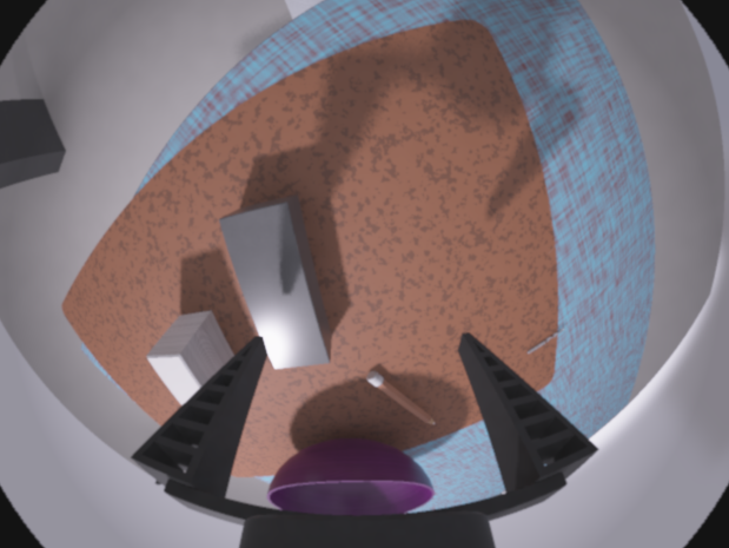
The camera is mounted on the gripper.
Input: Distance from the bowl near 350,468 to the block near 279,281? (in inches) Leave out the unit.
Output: 7.3
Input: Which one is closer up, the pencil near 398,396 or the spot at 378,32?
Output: spot at 378,32
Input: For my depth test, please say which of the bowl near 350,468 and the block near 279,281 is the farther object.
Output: bowl
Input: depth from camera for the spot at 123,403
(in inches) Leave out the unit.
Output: 50.6
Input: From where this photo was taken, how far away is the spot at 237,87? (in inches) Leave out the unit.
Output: 5.0
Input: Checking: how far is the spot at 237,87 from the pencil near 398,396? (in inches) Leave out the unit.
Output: 11.4
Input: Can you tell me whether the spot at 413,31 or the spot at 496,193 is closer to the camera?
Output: spot at 413,31
